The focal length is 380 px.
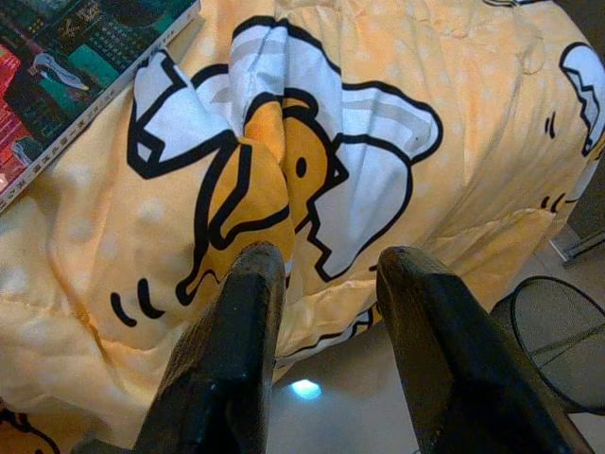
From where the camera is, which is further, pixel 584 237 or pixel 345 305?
pixel 584 237

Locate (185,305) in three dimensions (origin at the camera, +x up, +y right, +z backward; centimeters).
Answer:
(-4.4, -6.1, -19.6)

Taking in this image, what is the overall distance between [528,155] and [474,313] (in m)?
0.36

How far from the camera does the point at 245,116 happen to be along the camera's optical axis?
7.72 inches

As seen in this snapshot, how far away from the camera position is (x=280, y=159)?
0.19m

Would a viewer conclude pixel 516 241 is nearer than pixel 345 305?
No

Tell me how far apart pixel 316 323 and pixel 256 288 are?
10.10 inches

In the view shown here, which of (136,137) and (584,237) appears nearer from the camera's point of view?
(136,137)

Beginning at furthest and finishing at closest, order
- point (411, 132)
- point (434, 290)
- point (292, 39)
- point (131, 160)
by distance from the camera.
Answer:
point (411, 132) → point (292, 39) → point (131, 160) → point (434, 290)

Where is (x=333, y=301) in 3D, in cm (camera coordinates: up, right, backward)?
(-6.7, 2.5, -31.9)

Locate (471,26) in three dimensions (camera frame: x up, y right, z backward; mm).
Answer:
(178, 153, -345)

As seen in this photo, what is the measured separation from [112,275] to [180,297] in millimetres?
33

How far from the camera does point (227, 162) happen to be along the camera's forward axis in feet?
0.53

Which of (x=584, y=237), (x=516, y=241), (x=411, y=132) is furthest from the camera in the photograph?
(x=584, y=237)

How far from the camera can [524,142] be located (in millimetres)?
347

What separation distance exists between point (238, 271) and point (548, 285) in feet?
2.78

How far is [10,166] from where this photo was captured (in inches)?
6.19

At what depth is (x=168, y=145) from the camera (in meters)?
0.17

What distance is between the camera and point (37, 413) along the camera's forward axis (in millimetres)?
202

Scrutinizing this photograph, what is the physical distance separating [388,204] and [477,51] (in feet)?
0.56

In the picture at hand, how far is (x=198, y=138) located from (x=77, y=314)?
104 millimetres

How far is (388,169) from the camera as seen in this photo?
269 mm

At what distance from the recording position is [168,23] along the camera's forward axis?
197 mm
